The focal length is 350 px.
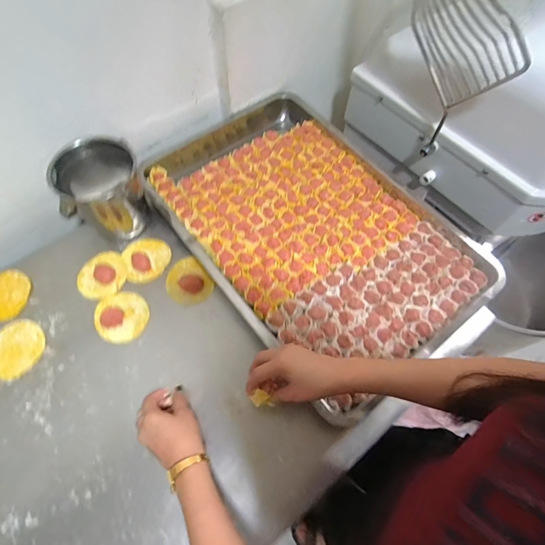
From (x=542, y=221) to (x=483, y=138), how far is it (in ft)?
0.640

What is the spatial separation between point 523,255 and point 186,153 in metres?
0.896

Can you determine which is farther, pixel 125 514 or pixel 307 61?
pixel 307 61

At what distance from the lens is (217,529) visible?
0.351 m

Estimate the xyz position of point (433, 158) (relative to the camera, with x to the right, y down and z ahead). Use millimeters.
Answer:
(327, -231, 714)

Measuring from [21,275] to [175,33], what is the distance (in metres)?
0.500

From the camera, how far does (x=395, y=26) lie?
757 millimetres

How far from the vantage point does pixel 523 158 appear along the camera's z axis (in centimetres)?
59.6

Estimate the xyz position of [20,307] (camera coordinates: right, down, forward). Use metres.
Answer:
(-0.411, 0.057, 0.573)

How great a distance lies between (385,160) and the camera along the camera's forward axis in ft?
2.689

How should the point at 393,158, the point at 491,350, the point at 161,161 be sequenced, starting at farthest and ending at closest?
the point at 491,350, the point at 393,158, the point at 161,161

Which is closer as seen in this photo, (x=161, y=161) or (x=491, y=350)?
(x=161, y=161)

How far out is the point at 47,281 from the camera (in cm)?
59.7

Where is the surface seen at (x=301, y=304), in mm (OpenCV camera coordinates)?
(46, 51, 558)

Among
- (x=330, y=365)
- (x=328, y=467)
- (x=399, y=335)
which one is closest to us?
(x=330, y=365)

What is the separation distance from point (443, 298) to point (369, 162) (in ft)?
0.948

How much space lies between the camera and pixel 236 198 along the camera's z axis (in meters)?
0.639

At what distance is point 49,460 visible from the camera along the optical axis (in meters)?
0.471

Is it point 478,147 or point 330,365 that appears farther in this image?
point 478,147

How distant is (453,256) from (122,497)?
24.06 inches

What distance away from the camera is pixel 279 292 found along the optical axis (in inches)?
22.11

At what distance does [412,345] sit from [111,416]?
0.451m

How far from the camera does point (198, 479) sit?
0.389m
